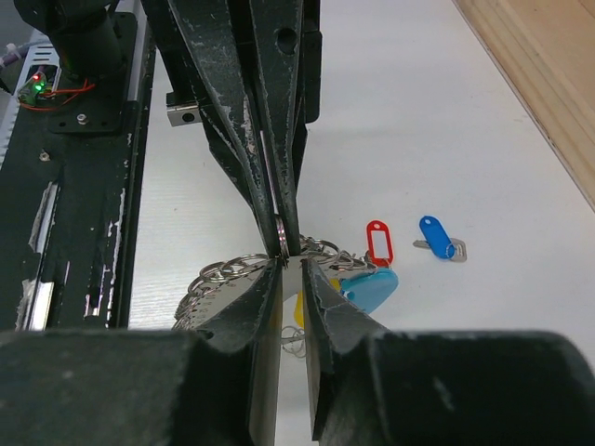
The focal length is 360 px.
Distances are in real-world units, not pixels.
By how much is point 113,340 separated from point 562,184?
493 mm

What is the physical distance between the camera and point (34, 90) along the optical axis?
1.248 feet

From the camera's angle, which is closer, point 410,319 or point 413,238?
point 410,319

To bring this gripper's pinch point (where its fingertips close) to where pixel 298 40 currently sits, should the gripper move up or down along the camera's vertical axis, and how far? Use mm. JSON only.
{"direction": "up", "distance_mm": 83}

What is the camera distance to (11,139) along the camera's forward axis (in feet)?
1.162

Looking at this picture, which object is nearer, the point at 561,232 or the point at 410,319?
the point at 410,319

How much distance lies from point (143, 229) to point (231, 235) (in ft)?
0.263

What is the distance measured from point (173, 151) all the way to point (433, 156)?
0.283 meters

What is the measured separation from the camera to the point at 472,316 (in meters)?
0.323

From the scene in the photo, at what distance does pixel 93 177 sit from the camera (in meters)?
0.347

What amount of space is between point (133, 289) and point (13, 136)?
0.210 metres

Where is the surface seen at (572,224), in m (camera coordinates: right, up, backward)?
(0.292, 0.000, -0.382)

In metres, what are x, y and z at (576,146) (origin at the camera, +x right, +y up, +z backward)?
(0.313, 0.087, -0.402)

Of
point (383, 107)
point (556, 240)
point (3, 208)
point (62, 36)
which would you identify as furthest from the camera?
point (383, 107)

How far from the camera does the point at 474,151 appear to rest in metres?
0.416

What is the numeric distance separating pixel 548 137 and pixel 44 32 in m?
0.552

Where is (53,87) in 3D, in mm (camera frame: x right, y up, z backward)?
(-261, 146, -384)

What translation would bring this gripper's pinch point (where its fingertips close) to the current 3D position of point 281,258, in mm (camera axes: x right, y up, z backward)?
(-4, 3, 8)

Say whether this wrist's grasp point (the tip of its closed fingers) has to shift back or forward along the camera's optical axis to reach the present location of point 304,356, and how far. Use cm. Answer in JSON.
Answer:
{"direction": "forward", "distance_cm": 14.3}

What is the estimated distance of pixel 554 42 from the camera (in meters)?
0.530

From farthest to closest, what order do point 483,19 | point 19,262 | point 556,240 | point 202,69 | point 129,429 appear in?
point 483,19
point 556,240
point 19,262
point 202,69
point 129,429

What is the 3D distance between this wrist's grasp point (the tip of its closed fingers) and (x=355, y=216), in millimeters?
219

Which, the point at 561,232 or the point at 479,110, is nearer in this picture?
the point at 561,232

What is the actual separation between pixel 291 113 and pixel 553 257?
0.352m

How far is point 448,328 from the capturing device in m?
0.315

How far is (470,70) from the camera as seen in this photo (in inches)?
19.12

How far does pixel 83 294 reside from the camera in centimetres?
29.6
